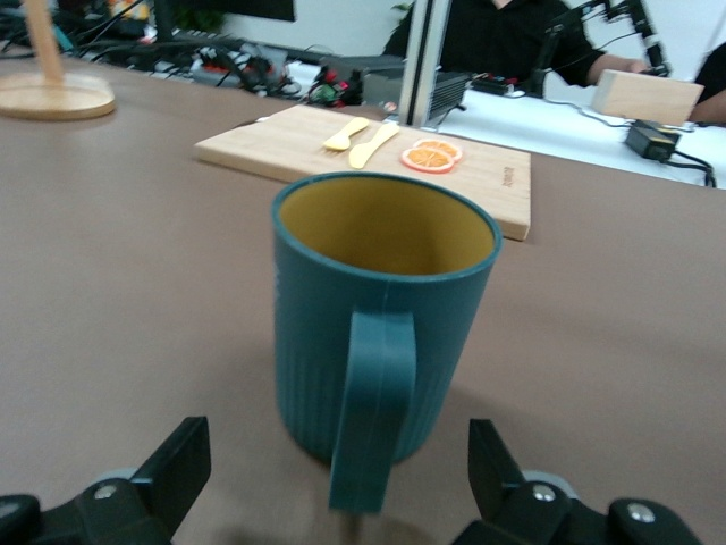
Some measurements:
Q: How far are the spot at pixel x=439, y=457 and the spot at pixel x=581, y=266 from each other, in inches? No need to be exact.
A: about 9in
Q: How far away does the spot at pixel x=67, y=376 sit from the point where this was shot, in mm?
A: about 198mm
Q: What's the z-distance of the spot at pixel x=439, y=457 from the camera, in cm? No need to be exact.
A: about 19cm
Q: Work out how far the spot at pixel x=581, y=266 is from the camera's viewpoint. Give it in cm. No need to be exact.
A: about 35cm
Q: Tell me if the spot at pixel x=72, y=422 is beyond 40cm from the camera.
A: no
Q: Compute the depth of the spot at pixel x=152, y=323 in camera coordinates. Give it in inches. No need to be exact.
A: about 9in
